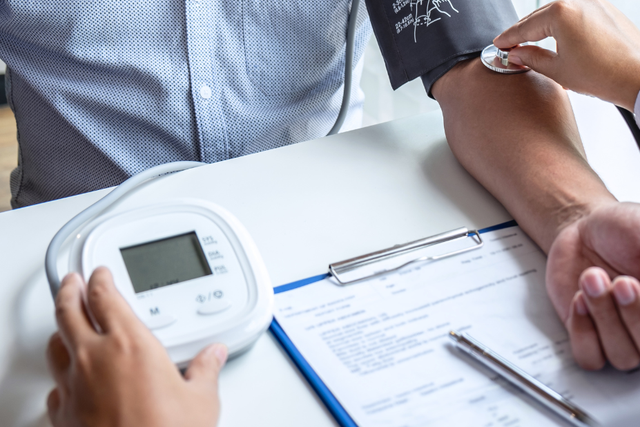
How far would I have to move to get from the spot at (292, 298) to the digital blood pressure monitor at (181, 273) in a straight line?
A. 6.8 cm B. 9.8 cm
A. 6.8 cm
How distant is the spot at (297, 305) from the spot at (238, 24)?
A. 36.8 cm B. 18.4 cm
A. 36.8 cm
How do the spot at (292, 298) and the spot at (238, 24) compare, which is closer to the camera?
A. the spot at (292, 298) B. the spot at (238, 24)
A. the spot at (292, 298)
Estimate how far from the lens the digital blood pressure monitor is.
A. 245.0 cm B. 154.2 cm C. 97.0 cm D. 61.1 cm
D. 61.1 cm
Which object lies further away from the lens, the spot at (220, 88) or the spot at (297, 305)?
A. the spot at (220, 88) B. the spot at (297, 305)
A. the spot at (220, 88)
